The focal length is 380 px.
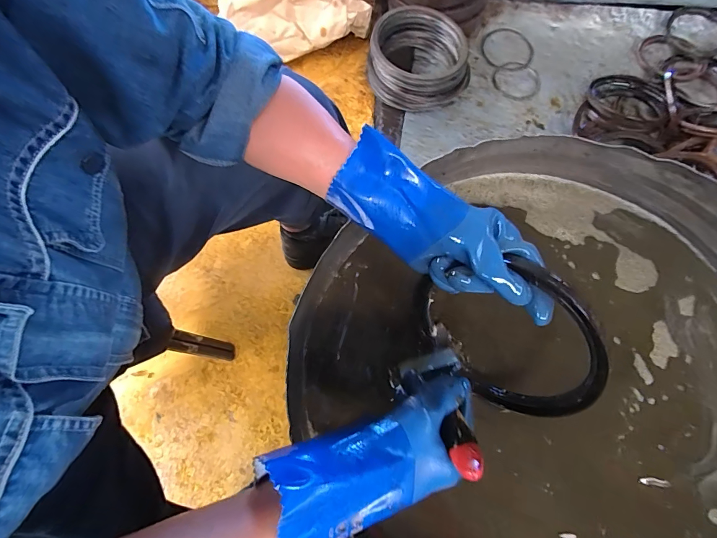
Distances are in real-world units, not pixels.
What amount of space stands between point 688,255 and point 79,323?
0.660m

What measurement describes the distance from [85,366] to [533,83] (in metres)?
1.040

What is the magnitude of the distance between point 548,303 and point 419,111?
25.99 inches

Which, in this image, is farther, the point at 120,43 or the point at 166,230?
the point at 166,230

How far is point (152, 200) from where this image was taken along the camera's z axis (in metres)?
0.406

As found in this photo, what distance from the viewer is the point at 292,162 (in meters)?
0.333

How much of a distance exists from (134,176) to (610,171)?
55.9 cm

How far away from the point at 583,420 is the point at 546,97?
2.585 ft

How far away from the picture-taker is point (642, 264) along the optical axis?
0.490 metres

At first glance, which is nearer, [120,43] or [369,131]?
[120,43]

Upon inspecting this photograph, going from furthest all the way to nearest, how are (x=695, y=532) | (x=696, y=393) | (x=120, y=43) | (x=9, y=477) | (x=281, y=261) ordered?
1. (x=281, y=261)
2. (x=696, y=393)
3. (x=695, y=532)
4. (x=120, y=43)
5. (x=9, y=477)

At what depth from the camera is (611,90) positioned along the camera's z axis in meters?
0.880

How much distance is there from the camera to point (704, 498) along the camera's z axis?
1.352 feet

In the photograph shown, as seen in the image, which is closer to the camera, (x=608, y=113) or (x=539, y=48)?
(x=608, y=113)

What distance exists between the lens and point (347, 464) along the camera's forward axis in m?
0.272

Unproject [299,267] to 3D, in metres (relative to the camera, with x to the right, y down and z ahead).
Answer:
(-0.124, -0.003, 0.792)

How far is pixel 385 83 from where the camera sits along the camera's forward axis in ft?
2.689

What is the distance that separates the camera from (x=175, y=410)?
0.727m

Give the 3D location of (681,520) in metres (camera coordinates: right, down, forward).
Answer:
(0.347, 0.270, 0.405)

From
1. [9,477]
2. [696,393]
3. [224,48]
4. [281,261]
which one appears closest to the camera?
[9,477]

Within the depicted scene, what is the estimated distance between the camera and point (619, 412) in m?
0.436

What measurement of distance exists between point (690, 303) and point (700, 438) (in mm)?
160

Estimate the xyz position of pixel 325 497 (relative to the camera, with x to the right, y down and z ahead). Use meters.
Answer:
(-0.023, 0.154, 0.255)
